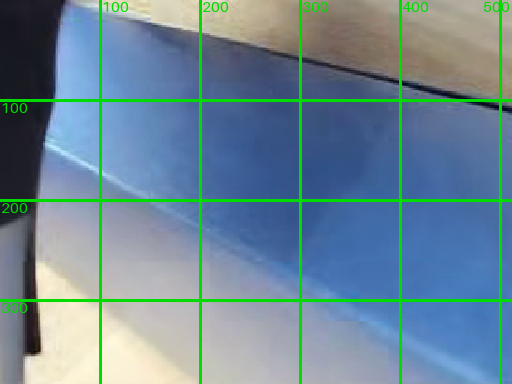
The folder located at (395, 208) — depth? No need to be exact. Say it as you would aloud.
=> twelve centimetres
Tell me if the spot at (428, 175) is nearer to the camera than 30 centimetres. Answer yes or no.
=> yes
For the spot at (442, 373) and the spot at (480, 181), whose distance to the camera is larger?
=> the spot at (480, 181)
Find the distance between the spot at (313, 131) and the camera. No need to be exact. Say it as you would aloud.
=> thirteen centimetres
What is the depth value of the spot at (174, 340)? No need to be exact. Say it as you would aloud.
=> nineteen centimetres
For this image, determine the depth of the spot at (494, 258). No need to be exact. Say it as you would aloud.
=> thirteen centimetres
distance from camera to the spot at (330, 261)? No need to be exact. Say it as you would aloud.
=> eleven centimetres
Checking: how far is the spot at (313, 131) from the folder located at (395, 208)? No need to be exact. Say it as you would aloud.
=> three centimetres
